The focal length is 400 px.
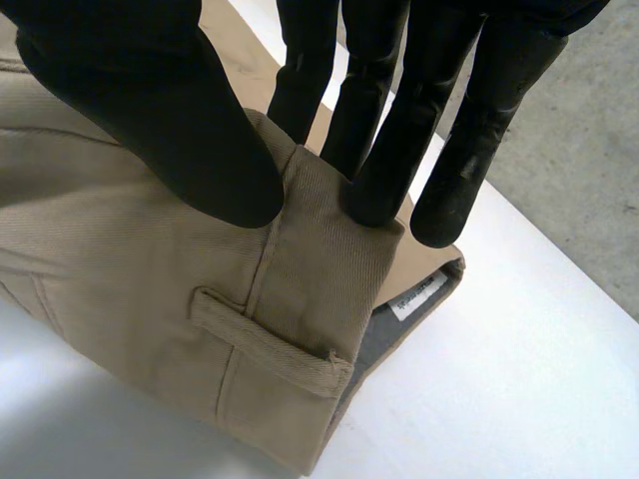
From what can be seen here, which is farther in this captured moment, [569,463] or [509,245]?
[509,245]

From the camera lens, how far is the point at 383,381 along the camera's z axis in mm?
245

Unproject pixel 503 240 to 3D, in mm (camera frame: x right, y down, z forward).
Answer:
(246, 6, 514)

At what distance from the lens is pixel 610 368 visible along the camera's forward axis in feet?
1.417

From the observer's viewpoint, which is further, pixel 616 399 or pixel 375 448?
pixel 616 399

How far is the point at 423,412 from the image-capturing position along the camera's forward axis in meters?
0.246

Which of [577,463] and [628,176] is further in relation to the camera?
[628,176]

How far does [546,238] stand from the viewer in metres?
0.619

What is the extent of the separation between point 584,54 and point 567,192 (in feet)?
0.630

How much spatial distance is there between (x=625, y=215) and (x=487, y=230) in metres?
0.228

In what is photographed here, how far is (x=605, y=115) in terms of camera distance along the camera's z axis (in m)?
0.540

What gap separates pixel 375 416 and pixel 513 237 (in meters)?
0.413

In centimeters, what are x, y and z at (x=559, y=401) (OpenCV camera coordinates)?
(20.9, 14.2, 33.5)

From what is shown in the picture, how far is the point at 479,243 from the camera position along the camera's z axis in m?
0.466

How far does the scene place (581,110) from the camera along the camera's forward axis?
1.818ft

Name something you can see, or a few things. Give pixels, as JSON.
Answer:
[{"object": "small white label", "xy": [419, 293]}, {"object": "waistband", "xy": [301, 249]}]

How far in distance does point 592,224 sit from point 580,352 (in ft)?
0.847

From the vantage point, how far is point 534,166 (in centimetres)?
60.7
